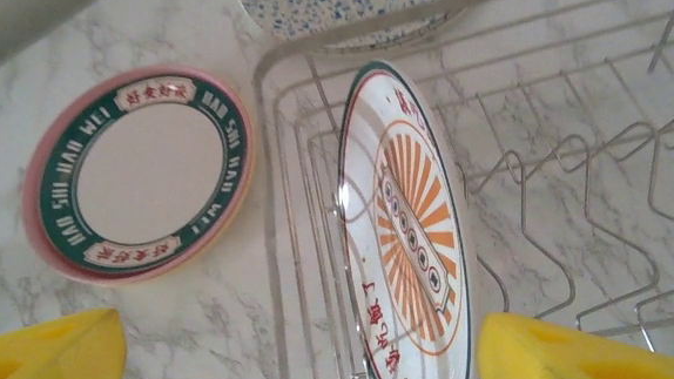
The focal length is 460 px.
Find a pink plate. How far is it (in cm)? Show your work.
Location: (32, 205)
Edge pixels: (51, 264), (227, 87)
Size in the image = √((227 - 51)² + (264 - 87)²) = 250 px
Real size ≈ 19.5 cm
Distance from the camera = focal length × real size / size in the image = 460 × 19.5 / 250 = 35.9 cm
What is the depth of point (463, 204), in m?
0.17
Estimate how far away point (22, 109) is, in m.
0.49
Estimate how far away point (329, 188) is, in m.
0.36
